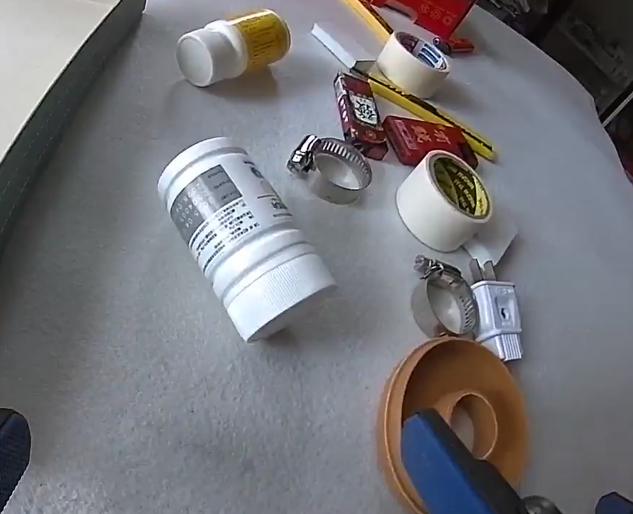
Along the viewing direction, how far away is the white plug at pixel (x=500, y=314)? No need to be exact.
22 cm
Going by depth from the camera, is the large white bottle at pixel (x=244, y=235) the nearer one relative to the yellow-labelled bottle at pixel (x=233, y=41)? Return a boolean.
true
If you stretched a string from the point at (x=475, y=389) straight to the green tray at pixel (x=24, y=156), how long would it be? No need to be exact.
22 cm
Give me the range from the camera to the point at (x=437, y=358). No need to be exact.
19 cm
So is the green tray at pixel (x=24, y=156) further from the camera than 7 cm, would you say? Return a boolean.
true
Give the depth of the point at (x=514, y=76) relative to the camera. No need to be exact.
48 cm
